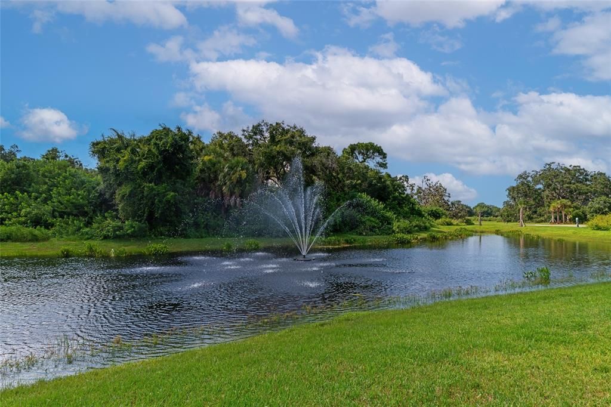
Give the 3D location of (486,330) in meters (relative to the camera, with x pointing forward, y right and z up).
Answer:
(9.91, 4.68, -3.27)

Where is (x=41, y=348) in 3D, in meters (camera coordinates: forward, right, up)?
(12.05, -8.28, -4.54)

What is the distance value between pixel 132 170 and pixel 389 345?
40.0 metres

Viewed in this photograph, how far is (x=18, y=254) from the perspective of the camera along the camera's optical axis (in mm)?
30641

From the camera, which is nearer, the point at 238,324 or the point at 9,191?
the point at 238,324

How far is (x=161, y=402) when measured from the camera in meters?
6.63

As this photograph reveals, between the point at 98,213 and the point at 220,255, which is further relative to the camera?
the point at 98,213

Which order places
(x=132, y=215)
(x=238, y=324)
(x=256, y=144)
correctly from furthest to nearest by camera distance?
(x=256, y=144), (x=132, y=215), (x=238, y=324)

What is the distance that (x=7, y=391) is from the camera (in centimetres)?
808

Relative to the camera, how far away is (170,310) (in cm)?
1634

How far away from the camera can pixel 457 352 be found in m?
8.25

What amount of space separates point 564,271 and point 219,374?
25.6 meters

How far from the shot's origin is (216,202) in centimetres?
4900

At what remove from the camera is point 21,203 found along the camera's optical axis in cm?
4306

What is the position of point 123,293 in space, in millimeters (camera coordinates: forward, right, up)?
(19297, -9161, -4543)

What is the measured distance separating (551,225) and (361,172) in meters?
40.1

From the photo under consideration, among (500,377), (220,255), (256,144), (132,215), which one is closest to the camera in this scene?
(500,377)

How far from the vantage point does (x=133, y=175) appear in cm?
4250

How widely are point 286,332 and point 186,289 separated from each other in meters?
9.83

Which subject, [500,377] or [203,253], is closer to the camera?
[500,377]

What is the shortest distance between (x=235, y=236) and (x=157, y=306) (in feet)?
92.0

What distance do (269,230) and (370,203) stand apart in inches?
752

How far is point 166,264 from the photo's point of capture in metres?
28.4
